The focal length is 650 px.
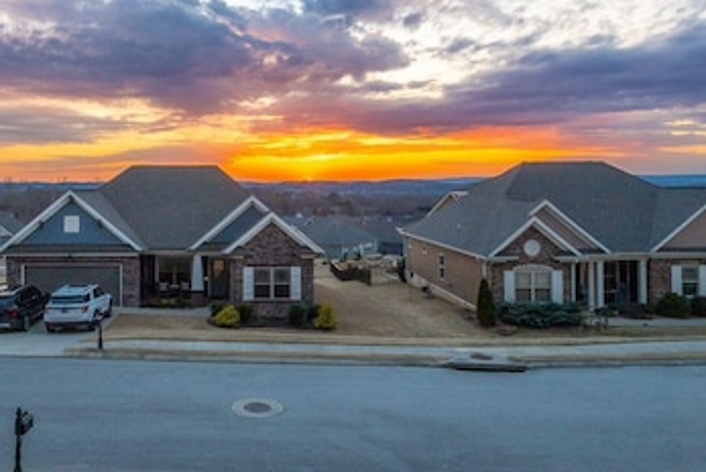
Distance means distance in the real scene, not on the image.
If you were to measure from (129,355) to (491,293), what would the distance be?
1685 cm

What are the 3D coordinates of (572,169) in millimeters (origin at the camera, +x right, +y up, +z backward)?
(12024, 3806, -38664)

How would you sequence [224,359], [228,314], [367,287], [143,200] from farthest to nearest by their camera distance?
[367,287] > [143,200] > [228,314] > [224,359]

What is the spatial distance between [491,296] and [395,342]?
8626 mm

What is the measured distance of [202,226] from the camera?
3056cm

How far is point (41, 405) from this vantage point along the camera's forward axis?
13319mm

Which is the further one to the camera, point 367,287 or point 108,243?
point 367,287

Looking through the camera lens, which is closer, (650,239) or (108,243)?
(108,243)

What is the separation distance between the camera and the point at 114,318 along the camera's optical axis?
25300mm

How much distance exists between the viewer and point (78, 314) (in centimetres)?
2217

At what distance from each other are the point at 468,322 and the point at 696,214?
1263cm

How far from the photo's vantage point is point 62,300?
2223 cm

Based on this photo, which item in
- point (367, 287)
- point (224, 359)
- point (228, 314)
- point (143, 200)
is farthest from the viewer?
point (367, 287)

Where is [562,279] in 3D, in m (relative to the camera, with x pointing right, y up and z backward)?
(9.15, -1.88, -31.29)

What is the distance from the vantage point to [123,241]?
27527 mm

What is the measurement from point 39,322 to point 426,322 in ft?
53.6

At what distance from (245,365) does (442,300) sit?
1925 cm

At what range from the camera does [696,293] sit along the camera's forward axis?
34018mm

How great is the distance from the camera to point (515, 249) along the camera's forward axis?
100ft

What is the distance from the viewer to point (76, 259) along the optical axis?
89.1ft

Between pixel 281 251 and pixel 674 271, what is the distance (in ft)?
61.7

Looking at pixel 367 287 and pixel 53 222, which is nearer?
pixel 53 222

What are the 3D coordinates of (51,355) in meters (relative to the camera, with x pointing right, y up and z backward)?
(-8.78, -3.50, -18.07)
